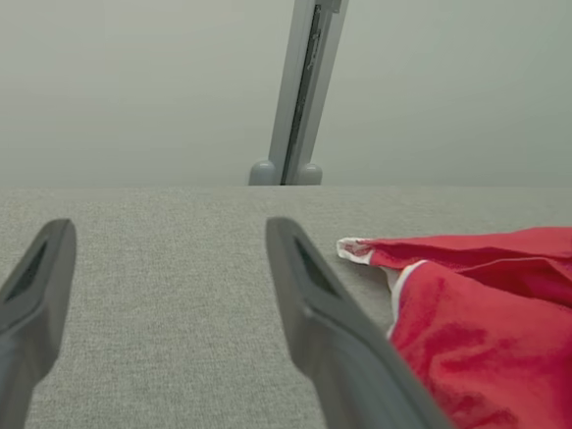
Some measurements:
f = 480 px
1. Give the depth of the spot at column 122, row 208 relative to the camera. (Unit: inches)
Roughly 14.5 inches.
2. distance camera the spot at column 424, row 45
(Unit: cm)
Maybe 74.0 centimetres.
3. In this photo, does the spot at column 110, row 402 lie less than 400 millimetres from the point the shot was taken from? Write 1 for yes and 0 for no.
1
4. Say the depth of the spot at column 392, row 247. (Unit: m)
Roughly 0.312 metres.
